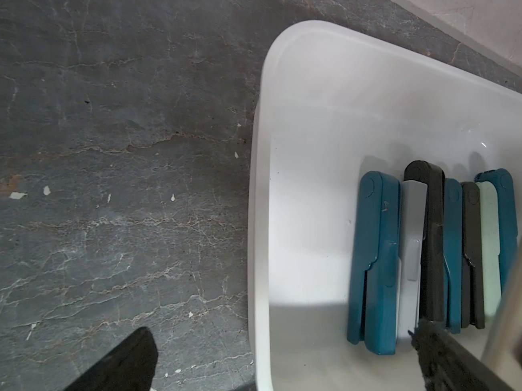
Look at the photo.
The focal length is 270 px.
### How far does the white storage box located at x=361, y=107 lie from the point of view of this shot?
264 millimeters

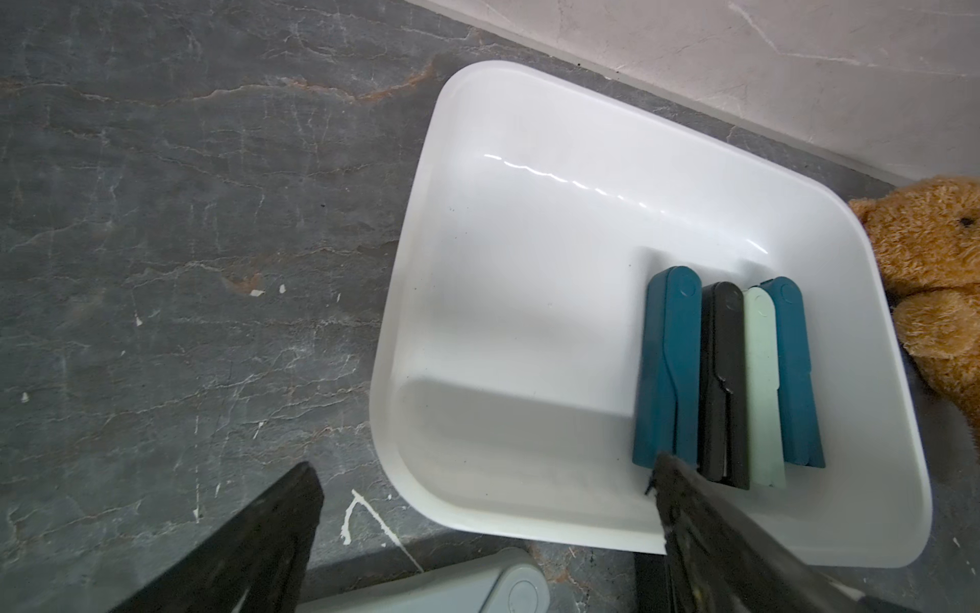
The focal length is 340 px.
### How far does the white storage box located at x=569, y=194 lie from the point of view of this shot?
280 millimeters

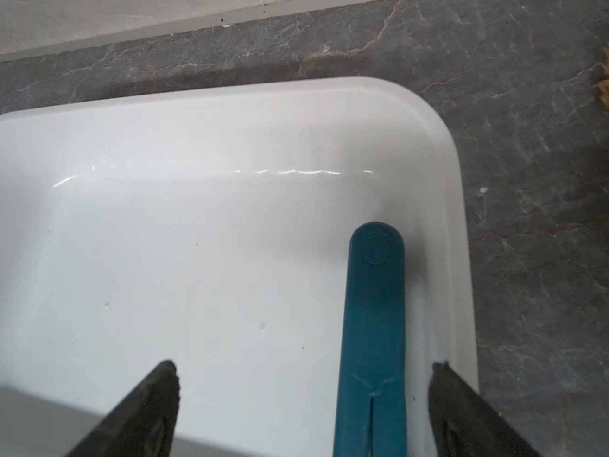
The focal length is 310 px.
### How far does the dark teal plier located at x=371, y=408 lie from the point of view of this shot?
153 millimeters

